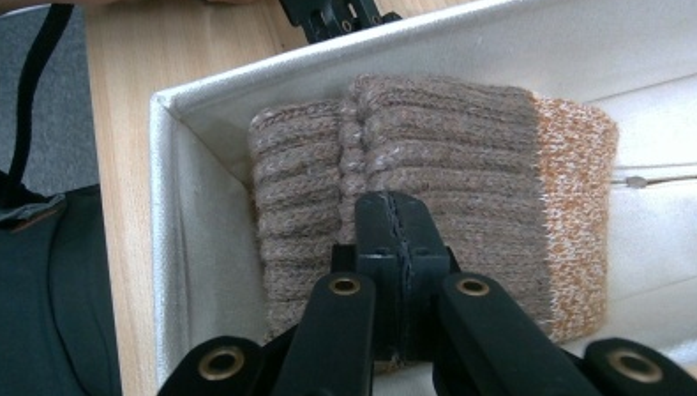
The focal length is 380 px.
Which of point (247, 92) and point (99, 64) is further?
point (99, 64)

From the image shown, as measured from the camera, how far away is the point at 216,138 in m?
0.133

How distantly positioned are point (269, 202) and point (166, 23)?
17.0 centimetres

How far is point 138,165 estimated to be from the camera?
0.210 m

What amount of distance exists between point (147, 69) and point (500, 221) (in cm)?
21.2

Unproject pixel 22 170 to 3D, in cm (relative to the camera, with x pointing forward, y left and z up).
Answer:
(38.4, 32.4, 2.7)

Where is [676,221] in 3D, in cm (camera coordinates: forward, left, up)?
(18.1, -15.8, -1.1)

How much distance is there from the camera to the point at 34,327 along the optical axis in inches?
9.41

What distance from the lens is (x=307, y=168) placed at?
135mm

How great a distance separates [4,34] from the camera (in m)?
1.031

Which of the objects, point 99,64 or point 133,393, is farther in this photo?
point 99,64

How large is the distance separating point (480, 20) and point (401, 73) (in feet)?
0.096

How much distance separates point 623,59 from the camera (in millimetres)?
165

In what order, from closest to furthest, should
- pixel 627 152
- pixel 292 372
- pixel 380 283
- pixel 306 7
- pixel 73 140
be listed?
pixel 292 372, pixel 380 283, pixel 306 7, pixel 627 152, pixel 73 140

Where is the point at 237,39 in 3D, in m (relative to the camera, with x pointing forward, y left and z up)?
(0.231, 0.067, 0.095)

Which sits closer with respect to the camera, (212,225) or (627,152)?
(212,225)

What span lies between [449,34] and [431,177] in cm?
4.6

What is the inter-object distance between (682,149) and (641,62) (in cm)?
5.4

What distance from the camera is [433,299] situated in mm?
78

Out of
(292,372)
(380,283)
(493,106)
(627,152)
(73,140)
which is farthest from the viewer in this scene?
(73,140)

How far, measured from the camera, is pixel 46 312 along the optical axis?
24.3 centimetres

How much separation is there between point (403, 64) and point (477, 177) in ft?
0.155

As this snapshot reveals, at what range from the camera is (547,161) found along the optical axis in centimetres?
14.5
